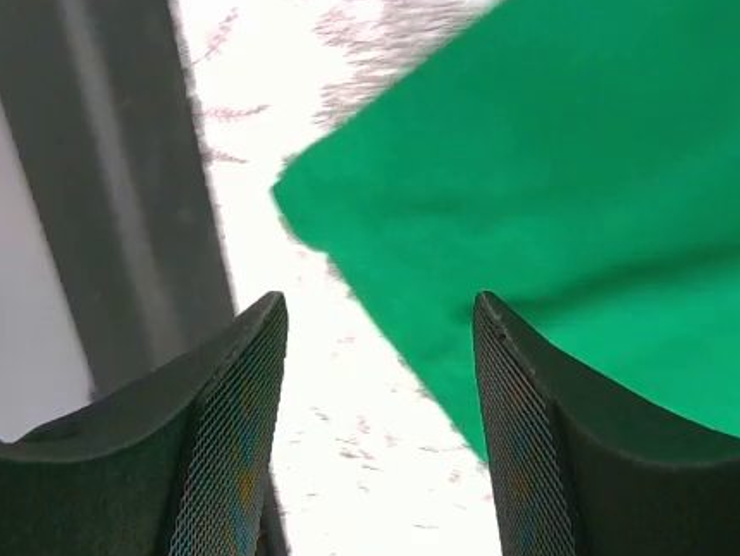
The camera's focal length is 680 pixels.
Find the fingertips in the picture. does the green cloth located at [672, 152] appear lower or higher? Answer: higher
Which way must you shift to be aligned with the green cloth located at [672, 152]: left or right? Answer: right
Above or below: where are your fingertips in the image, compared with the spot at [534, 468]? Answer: above
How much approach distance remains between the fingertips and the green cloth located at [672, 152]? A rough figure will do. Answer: 59 mm
